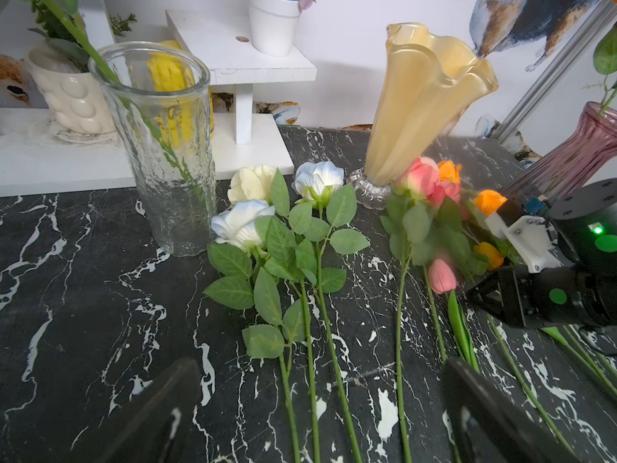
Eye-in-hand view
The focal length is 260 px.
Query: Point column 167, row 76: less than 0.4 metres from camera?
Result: yes
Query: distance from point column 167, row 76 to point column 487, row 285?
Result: approx. 0.444 metres
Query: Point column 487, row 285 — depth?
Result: approx. 0.354 metres
